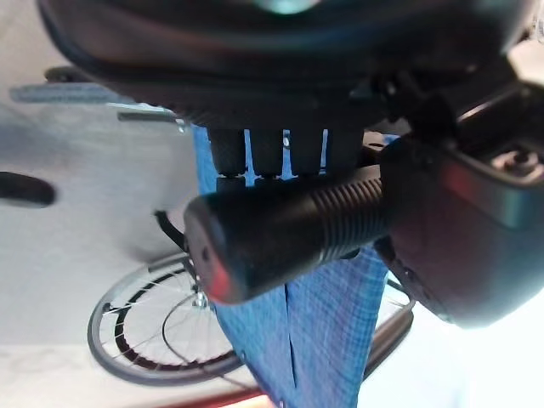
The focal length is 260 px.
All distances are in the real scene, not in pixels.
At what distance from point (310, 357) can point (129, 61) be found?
0.303 m

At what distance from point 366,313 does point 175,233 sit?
73.1 cm

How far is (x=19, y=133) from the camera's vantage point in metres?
0.529

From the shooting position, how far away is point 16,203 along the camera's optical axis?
55.7cm

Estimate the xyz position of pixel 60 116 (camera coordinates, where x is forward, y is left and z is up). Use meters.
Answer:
(0.569, 0.501, 0.216)

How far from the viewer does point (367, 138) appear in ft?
0.417

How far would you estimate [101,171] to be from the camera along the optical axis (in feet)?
2.145

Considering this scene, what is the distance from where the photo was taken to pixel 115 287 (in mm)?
715

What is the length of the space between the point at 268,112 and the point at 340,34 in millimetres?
25

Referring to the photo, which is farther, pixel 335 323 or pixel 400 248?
pixel 335 323

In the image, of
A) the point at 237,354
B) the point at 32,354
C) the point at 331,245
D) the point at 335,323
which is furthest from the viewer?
the point at 32,354

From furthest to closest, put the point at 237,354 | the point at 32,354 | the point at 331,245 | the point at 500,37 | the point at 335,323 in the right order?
the point at 32,354
the point at 237,354
the point at 335,323
the point at 331,245
the point at 500,37

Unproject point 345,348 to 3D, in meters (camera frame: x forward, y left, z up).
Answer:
(0.226, -0.054, -0.119)

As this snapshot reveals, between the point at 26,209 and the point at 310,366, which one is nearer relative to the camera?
the point at 310,366

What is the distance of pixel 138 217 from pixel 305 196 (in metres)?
0.802

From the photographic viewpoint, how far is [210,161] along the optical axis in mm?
371

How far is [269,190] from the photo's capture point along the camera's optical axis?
0.226 ft

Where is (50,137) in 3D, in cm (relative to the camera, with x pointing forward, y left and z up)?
(56.7, 52.2, 17.0)

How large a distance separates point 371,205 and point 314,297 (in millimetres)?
193

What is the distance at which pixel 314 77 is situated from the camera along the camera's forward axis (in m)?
0.052

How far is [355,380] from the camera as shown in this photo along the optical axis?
0.746 ft

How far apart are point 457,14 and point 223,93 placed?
4.4 cm

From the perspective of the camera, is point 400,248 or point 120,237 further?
point 120,237
